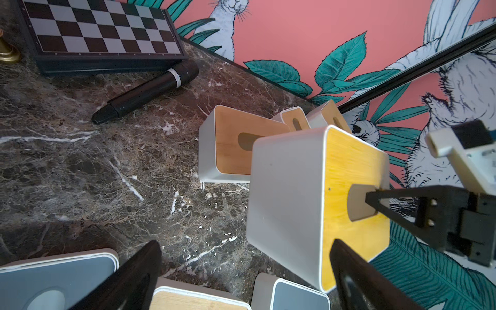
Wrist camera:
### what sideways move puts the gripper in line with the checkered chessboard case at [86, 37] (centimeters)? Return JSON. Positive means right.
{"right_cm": -26.9}

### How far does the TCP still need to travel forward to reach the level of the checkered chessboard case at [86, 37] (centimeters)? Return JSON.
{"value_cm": 28.6}

